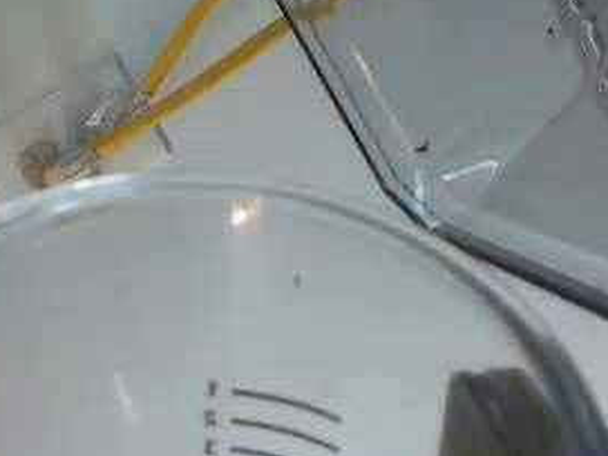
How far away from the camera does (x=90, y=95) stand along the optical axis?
781 millimetres

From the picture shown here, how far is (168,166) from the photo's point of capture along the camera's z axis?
792 millimetres

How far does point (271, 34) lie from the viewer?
78.0cm

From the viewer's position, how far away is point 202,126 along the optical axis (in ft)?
2.598

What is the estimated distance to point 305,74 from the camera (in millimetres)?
801

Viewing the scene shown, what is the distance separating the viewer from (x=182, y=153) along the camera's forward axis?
0.792 meters

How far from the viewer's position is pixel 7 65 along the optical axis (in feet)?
2.509
